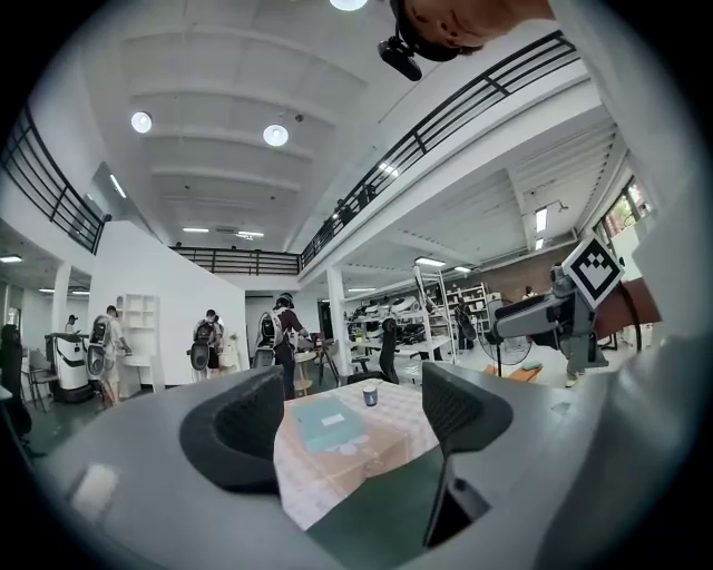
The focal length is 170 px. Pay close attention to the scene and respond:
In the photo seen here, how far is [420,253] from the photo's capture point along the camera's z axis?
4.264 meters

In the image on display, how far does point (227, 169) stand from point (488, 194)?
7.122m

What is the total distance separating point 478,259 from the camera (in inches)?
214.93

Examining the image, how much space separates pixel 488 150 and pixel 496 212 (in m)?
1.914

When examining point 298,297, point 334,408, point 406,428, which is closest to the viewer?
point 406,428

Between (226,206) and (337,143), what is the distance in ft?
16.843

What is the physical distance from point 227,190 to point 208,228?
2.687m

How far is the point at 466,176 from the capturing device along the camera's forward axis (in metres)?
1.327

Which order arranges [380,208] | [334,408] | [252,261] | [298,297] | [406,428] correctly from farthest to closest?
[298,297]
[252,261]
[380,208]
[334,408]
[406,428]

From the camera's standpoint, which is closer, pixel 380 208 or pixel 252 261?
pixel 380 208

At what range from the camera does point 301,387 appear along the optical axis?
7.068 feet

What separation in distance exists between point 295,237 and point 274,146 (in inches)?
149.95

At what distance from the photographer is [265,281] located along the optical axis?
197.31 inches

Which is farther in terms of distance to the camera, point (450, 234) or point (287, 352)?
point (450, 234)

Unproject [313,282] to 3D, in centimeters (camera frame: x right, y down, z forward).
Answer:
(-131.7, -5.3, 503.1)

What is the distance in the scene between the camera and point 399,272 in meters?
5.788

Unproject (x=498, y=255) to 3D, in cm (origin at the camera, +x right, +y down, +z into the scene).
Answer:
(530.1, -106.7, 514.2)

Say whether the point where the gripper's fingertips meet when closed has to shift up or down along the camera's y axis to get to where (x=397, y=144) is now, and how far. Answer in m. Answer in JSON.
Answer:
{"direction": "up", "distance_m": 2.289}

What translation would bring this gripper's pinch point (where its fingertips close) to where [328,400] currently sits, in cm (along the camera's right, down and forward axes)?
(-16.1, 57.0, 67.6)

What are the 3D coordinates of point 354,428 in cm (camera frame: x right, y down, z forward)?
(-0.7, 56.7, 54.0)

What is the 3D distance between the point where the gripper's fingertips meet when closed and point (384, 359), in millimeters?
2024

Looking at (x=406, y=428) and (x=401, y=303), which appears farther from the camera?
(x=401, y=303)

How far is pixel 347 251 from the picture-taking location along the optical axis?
120.55 inches

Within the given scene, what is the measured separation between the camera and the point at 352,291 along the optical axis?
686.4 centimetres

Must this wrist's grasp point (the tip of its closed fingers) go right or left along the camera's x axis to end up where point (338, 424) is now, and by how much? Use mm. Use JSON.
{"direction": "left", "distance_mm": 82}

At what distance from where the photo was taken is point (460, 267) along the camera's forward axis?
534.5 centimetres

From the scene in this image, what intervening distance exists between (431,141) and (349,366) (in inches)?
165.76
